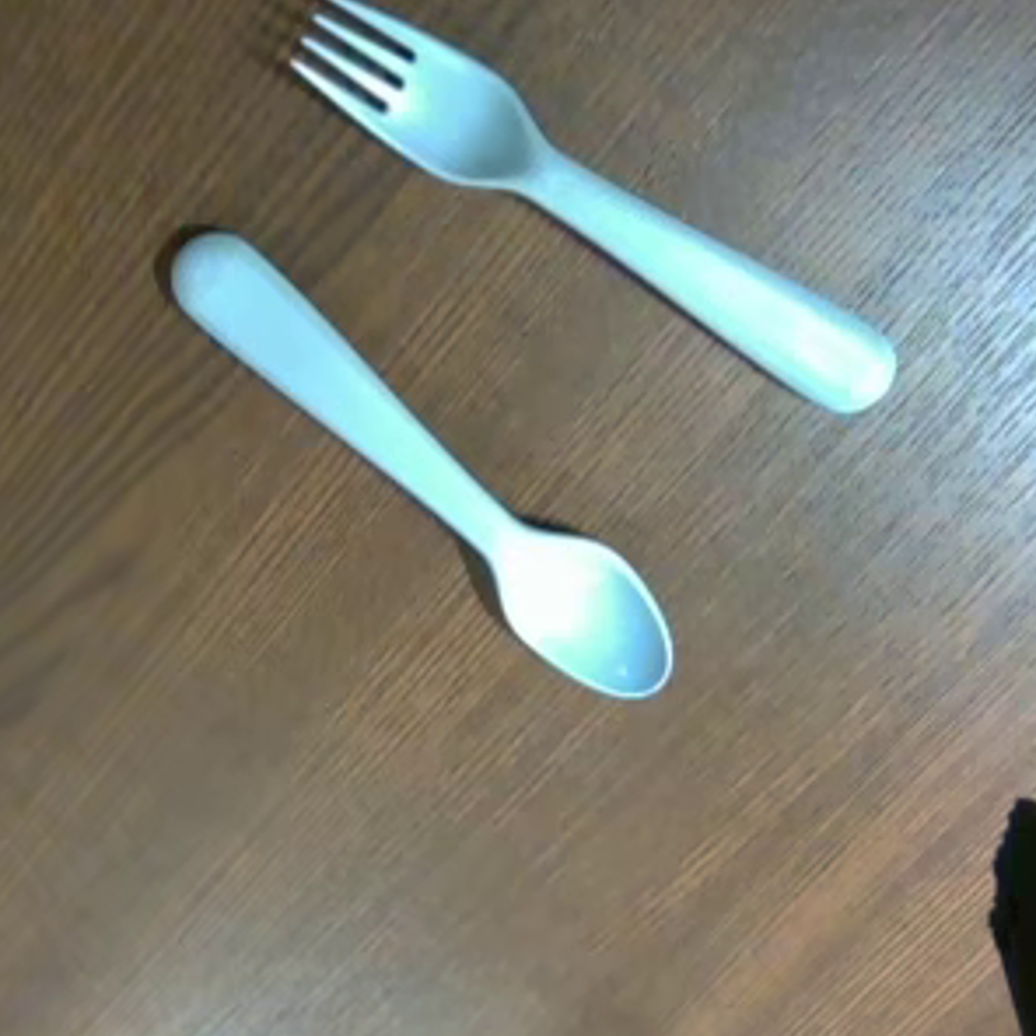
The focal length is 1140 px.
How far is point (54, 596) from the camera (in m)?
0.297
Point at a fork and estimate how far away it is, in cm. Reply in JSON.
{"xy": [397, 78], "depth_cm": 25.0}
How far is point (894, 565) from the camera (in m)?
0.298
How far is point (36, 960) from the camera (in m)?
0.337
